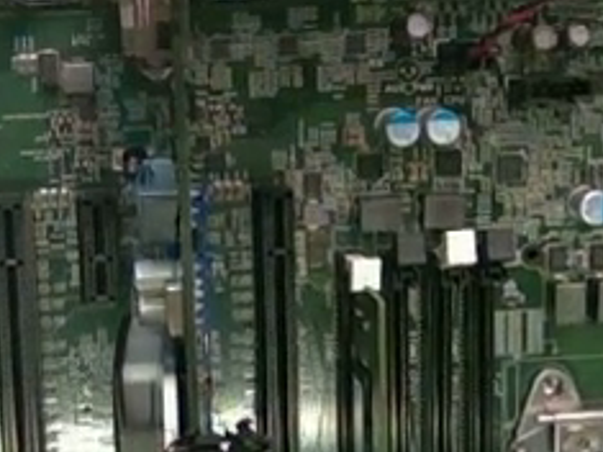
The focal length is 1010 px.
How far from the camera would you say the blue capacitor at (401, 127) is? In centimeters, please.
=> 23.1 centimeters from the camera.
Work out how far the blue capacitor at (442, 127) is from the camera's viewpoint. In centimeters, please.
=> The camera is 23.0 centimeters from the blue capacitor at (442, 127).
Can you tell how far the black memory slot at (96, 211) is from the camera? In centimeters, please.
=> Close to 23.5 centimeters.
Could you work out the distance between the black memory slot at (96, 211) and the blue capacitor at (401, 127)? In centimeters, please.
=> I'd say 7.3 centimeters.
